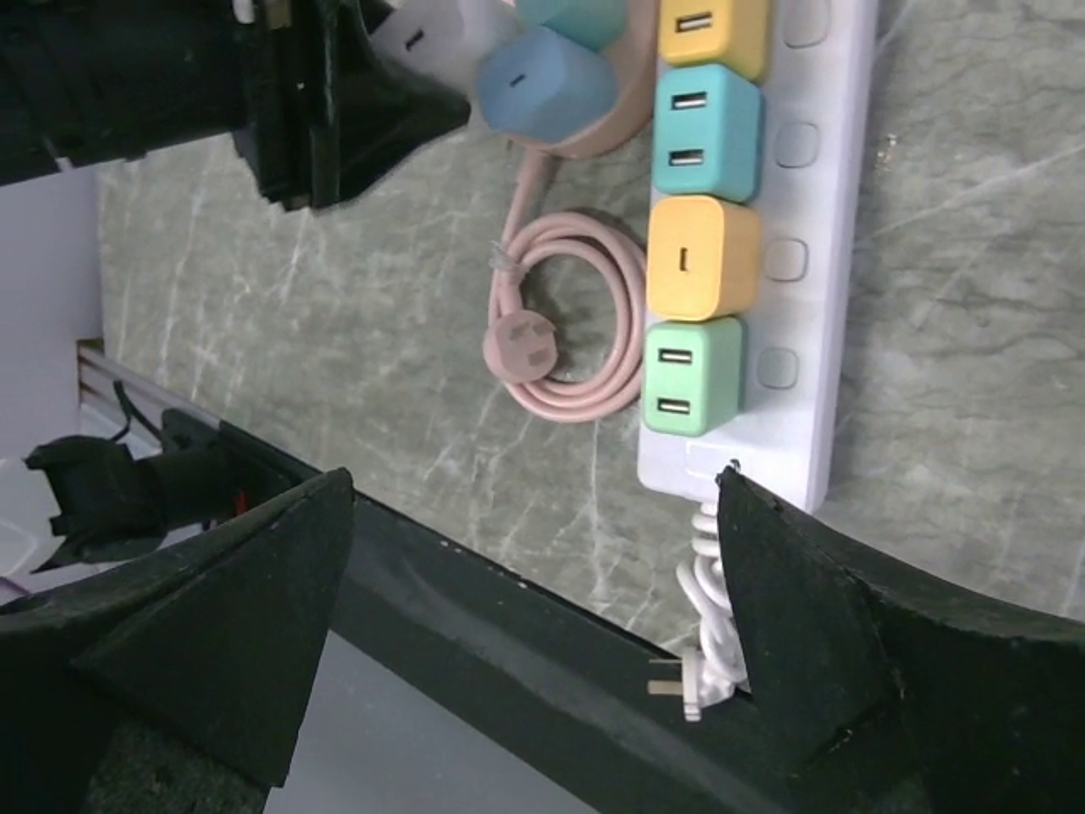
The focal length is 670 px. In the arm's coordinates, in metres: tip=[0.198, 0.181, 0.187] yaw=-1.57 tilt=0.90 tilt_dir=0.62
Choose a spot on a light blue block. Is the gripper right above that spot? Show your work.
Light blue block: pixel (709, 111)
Where the gripper would land: (735, 407)
Gap right in the image: about -0.007 m
Gap up in the image: about 0.100 m
Image right, in the arm's axes = (cos(yaw), sin(yaw)) = (cos(-1.57), sin(-1.57)) = (0.001, -1.000)
Image up, in the arm's axes = (-sin(yaw), cos(yaw)) = (1.000, 0.001)
Move = gap right * image right + gap up * image up = -0.007 * (0.001, -1.000) + 0.100 * (1.000, 0.001) = (0.100, 0.007) m
New position = tip + move = (0.198, 0.181) + (0.100, 0.007) = (0.298, 0.188) m
Length of the move = sqrt(0.100^2 + 0.007^2) = 0.100 m
Lined up (within 0.02 m)? 0.100 >= 0.02, so no
